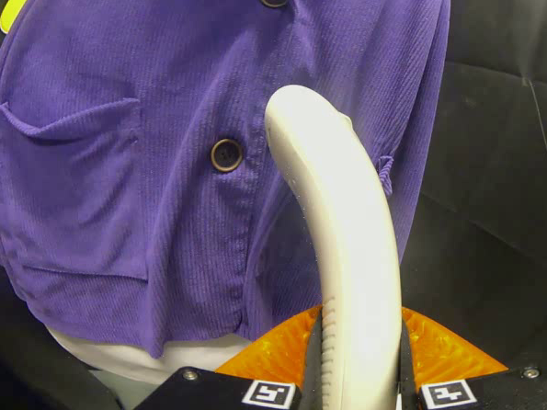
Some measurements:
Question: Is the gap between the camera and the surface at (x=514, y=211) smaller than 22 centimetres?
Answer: nope

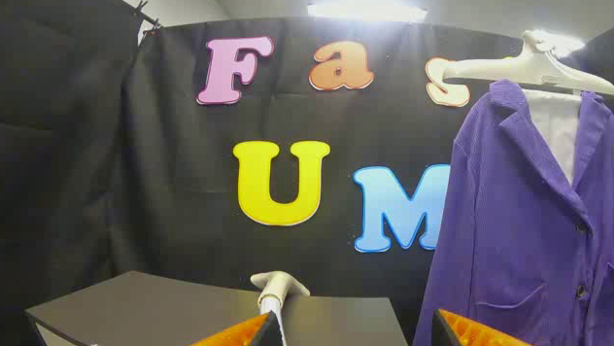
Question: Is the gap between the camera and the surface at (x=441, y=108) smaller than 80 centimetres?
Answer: nope

